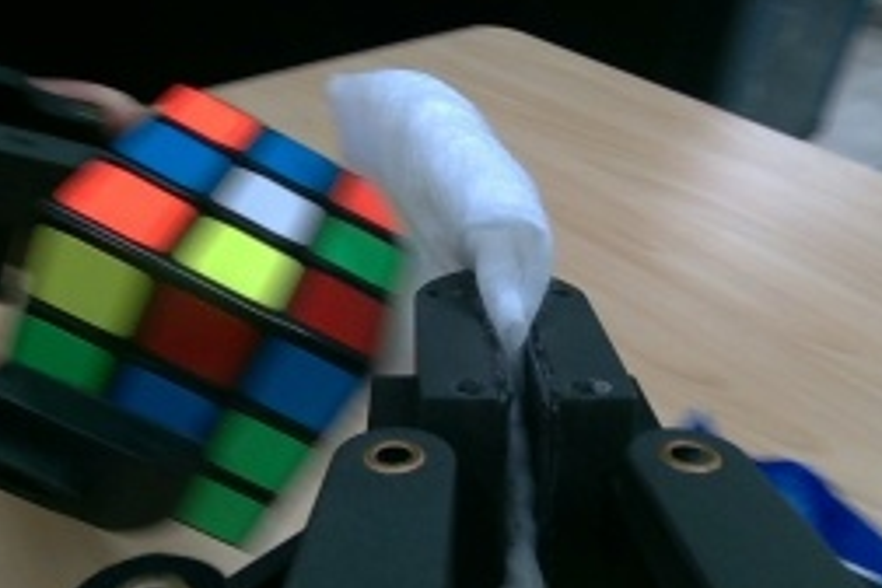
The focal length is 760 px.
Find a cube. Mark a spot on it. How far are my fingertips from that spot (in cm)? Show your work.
Where the fingertips would meet: pixel (492, 334), depth ≈ 11.2 cm
Cube: pixel (215, 250), depth ≈ 12.2 cm
Ahead = object depth - fingertip depth = 12.2 - 11.2 = 1.0 cm
Right of the fingertips ≈ -4.4 cm
Down from the fingertips ≈ -1.3 cm
Straight-line distance = sqrt(ahead^2 + right^2 + down^2) = sqrt(1.0^2 + (-4.4)^2 + (-1.3)^2) = 4.7 cm
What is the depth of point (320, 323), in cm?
12.4
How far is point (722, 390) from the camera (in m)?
0.30
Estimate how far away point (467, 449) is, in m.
0.08
